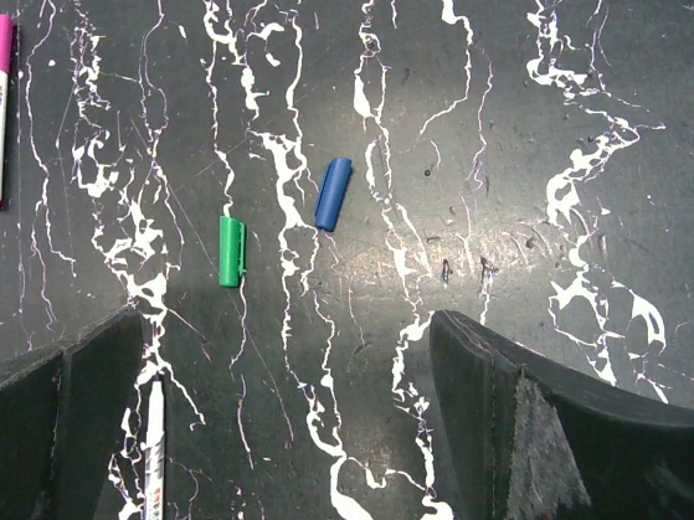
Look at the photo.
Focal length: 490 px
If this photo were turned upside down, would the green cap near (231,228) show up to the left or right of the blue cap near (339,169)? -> right
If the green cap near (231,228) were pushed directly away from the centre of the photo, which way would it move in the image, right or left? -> left
